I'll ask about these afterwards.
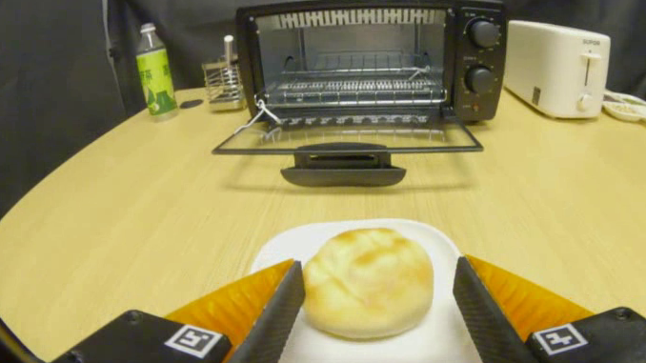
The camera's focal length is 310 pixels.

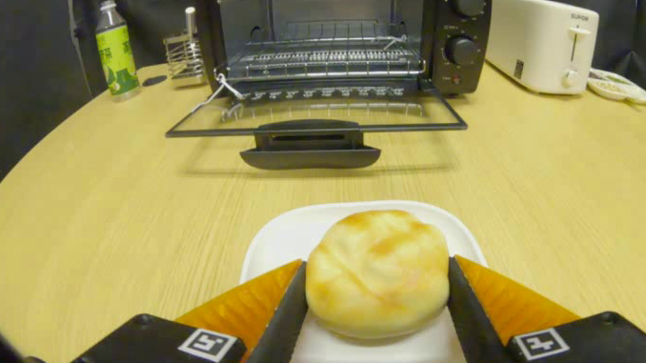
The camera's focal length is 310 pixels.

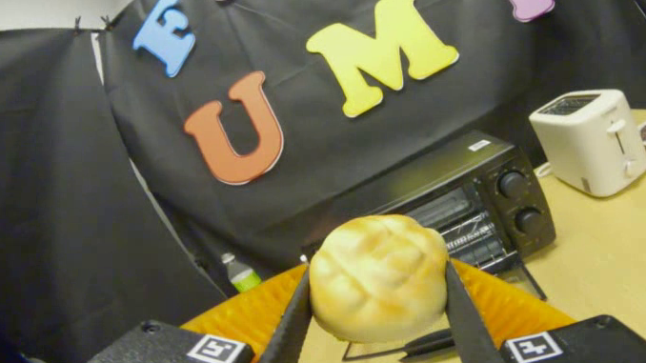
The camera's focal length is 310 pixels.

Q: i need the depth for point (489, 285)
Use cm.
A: 11.0
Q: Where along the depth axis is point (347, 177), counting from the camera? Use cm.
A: 78.9
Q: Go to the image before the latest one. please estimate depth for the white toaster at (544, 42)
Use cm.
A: 30.1
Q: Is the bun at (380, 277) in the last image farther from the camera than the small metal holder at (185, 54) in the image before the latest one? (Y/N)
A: N
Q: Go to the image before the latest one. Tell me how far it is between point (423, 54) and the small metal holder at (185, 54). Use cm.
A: 37.8
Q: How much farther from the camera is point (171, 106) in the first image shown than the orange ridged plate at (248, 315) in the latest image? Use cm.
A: 43.5
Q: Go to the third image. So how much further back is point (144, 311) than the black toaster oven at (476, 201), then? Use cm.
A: 35.7
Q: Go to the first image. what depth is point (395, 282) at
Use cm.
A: 14.2
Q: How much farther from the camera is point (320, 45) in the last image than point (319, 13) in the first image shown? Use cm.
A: 49.4
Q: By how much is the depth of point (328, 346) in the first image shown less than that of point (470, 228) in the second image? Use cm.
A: 5.2
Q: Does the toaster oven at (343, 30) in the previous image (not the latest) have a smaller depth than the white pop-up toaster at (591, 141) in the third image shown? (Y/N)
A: N
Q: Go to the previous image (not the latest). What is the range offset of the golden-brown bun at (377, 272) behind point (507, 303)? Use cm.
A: 2.6
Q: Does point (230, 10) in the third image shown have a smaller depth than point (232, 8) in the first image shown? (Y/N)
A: N
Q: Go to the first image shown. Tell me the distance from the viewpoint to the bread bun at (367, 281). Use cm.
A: 14.4
